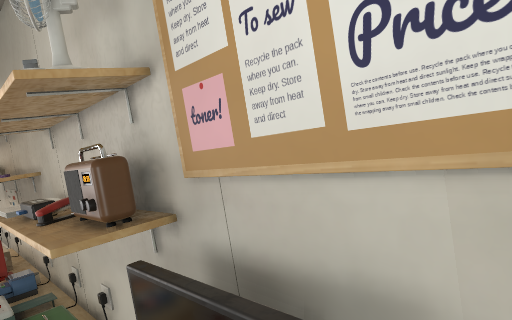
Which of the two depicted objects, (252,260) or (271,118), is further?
(252,260)

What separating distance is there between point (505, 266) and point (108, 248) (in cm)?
123.3

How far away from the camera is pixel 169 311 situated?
2.087ft

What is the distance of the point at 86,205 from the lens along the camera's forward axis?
2.811 feet

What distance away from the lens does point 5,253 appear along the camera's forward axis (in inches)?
100.76

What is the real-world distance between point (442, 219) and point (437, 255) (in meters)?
0.043

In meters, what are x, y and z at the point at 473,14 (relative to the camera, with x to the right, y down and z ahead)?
(0.198, -0.133, 0.353)

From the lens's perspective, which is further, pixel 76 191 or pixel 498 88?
pixel 76 191

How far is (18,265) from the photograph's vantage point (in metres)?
2.684

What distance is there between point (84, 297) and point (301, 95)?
1.608 meters

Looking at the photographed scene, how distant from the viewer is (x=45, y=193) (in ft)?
6.485

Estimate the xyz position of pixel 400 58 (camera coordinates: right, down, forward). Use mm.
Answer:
(154, -108, 413)

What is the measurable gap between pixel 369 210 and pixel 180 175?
0.479 metres

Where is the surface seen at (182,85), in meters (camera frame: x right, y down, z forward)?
(-0.144, -0.146, 0.759)

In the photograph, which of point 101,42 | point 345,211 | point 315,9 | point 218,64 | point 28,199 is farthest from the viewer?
point 28,199

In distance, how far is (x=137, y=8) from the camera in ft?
2.869

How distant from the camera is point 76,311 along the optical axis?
66.09 inches

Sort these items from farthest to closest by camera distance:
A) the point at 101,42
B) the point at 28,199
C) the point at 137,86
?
the point at 28,199 > the point at 101,42 > the point at 137,86

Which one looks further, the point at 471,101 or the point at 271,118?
the point at 271,118

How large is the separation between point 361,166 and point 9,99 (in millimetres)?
822

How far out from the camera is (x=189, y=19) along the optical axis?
2.304 feet

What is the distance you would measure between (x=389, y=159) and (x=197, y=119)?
1.325ft

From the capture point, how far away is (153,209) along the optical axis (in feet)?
3.262
